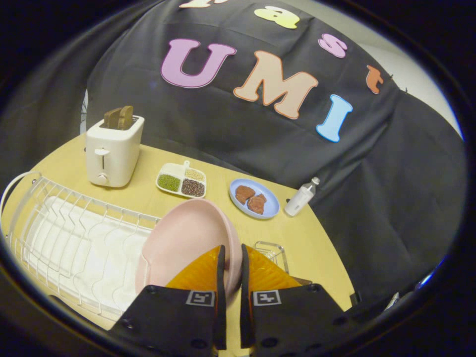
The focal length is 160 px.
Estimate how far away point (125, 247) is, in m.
0.249
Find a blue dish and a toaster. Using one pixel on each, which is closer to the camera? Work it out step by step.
Blue dish: at (270, 207), depth ≈ 56.3 cm
Toaster: at (112, 147), depth ≈ 28.8 cm
Depths: 28.8 < 56.3
Closer: toaster
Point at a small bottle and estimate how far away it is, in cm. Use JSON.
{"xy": [306, 192], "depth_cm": 53.2}
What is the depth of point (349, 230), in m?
0.794
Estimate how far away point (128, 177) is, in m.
0.389
